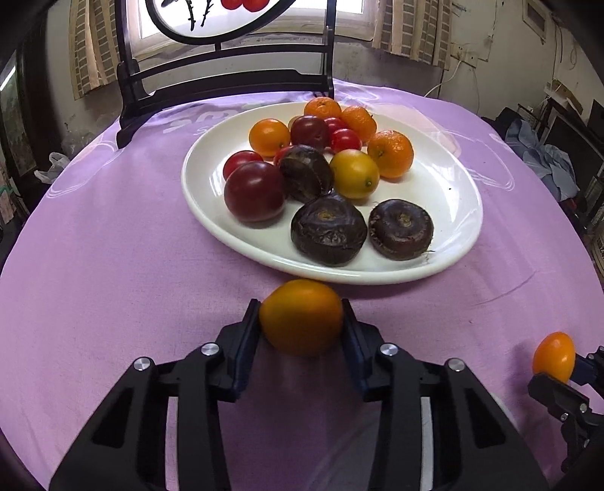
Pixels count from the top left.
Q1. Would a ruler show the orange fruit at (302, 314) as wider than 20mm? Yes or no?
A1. yes

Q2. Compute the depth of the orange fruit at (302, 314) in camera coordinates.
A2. 0.094m

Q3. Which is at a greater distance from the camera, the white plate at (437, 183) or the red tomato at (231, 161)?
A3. the white plate

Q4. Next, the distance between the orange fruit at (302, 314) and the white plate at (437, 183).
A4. 0.190m

